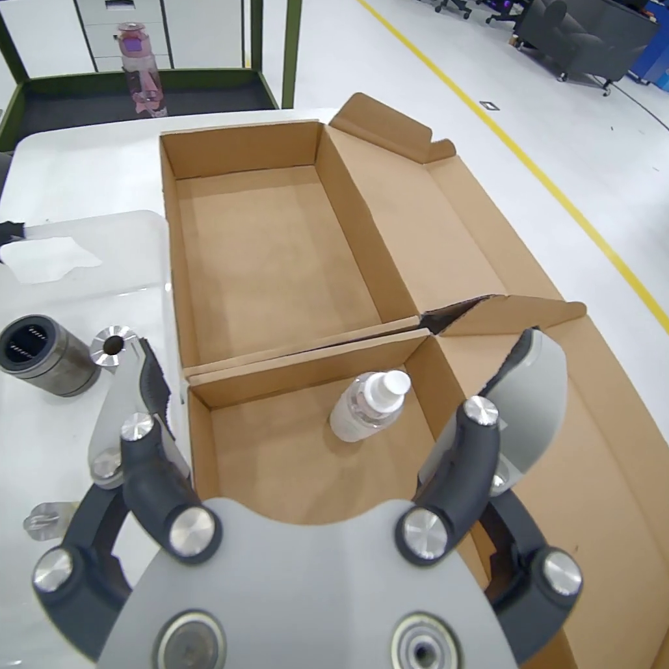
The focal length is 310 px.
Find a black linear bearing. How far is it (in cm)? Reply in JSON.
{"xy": [43, 357], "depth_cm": 23.4}
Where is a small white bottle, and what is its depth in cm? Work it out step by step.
Position in the image: (366, 408)
Edges: (349, 386), (392, 423)
Span in pixels = √((392 − 349)² + (423 − 386)²) = 57 px
Physical span ≈ 3.9 cm
Distance = focal length × physical span / span in pixels = 310 × 3.9 / 57 = 21.2 cm
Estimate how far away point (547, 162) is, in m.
1.778
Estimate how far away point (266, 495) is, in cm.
26.6
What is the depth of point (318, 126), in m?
0.428
